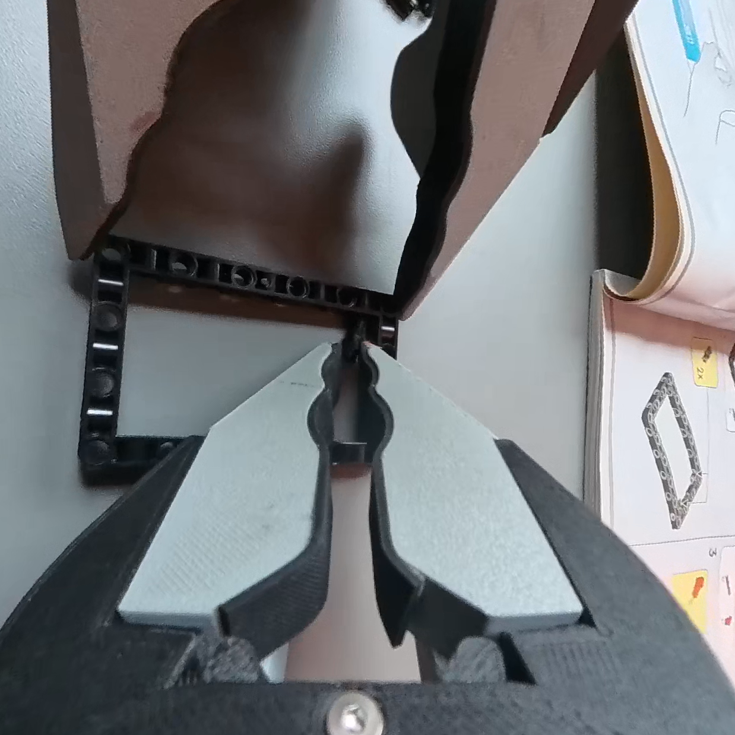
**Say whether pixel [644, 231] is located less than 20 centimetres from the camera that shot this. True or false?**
false

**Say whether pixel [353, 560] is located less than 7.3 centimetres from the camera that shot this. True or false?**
false

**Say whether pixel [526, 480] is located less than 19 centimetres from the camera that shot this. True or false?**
true

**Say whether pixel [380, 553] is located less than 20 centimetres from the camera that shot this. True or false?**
true

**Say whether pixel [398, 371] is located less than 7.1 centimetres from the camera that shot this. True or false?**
false

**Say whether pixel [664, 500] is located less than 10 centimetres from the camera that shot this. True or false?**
false

